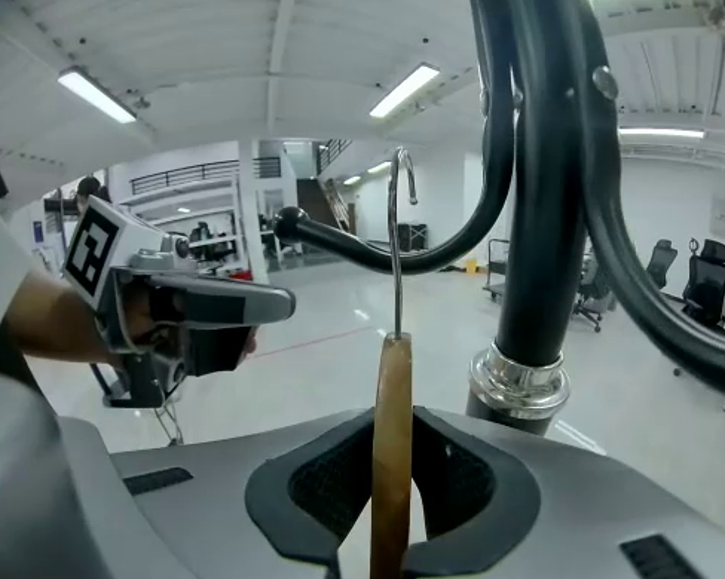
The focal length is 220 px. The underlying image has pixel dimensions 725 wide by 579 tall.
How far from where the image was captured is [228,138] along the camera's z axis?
308.6 cm

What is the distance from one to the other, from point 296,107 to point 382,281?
10.268ft

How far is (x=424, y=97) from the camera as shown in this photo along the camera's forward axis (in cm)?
230.5

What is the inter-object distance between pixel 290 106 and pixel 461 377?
3.982 meters

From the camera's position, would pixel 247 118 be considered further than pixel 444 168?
No

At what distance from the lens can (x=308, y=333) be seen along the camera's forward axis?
2.338 metres

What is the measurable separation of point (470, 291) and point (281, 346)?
262.9cm

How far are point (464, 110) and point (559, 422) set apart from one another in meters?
4.017

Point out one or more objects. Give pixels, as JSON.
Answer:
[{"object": "wooden clothes hanger", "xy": [391, 443]}]

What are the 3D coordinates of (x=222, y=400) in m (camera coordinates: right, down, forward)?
(-1.086, 0.813, 1.484)

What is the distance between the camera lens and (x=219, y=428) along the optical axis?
1.232 metres

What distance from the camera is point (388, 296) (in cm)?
320.1

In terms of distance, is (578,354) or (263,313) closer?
(263,313)

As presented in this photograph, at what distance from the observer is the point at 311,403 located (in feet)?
4.608

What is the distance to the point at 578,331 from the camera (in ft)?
5.411

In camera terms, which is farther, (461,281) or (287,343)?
(461,281)

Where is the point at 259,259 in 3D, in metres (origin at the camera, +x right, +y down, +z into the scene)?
(-1.730, -0.512, 3.654)

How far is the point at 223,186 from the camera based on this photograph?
3.174m
